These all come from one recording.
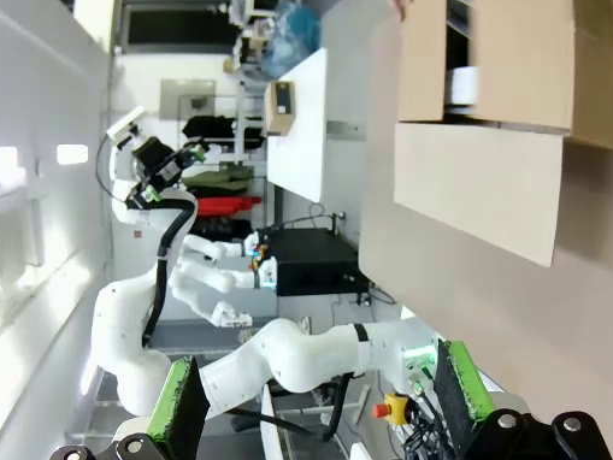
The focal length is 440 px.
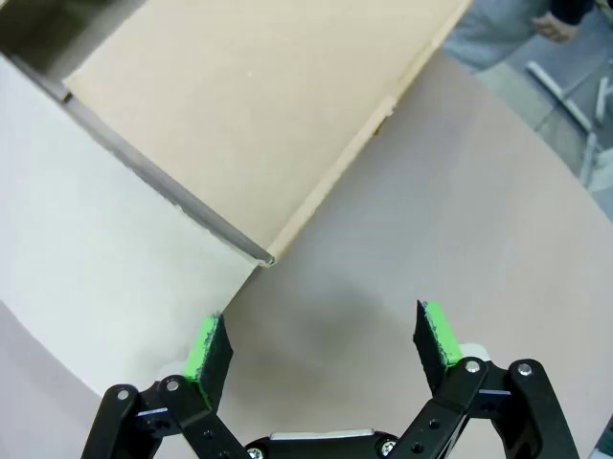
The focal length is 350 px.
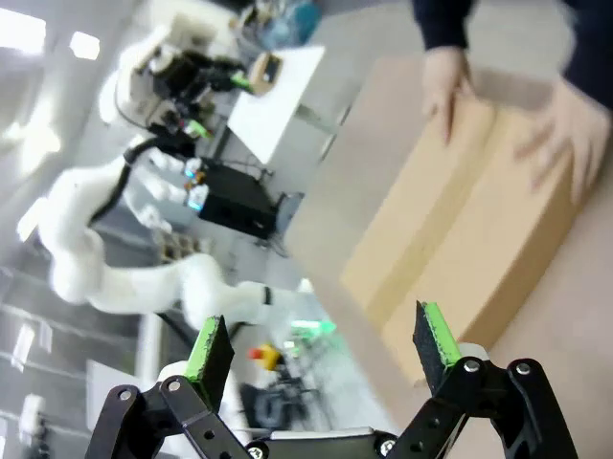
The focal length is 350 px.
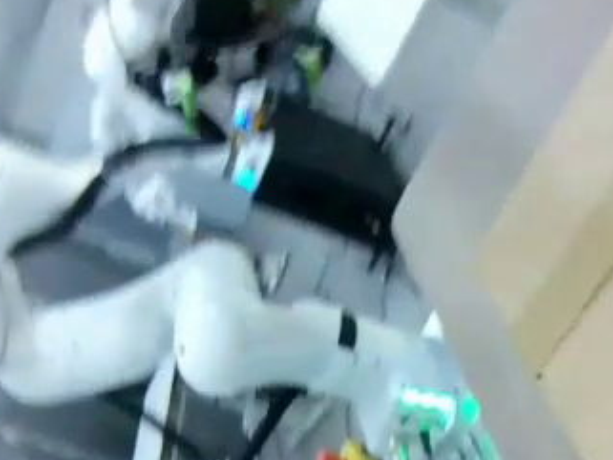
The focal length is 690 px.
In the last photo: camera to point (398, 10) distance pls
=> I'd estimate 1.58 meters.
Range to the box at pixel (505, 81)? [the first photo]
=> 0.41 meters from the camera.
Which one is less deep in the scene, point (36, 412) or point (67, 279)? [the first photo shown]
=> Point (36, 412) is nearer.
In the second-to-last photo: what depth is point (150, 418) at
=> Roughly 0.10 meters.
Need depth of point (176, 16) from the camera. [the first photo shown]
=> I'd say 5.04 meters.
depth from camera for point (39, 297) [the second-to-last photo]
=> 2.91 meters.
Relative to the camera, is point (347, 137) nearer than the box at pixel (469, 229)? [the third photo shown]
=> No
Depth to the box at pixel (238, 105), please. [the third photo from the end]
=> Its depth is about 0.15 meters.
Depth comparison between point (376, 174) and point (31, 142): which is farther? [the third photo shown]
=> That would be point (31, 142).
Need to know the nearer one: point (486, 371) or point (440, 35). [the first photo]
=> Point (440, 35) is nearer.
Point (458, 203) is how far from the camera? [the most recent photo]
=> It's about 0.83 meters away.
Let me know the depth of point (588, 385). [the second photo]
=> Point (588, 385) sits about 0.28 meters away.
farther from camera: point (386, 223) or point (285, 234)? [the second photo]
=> Point (386, 223), it's more distant.
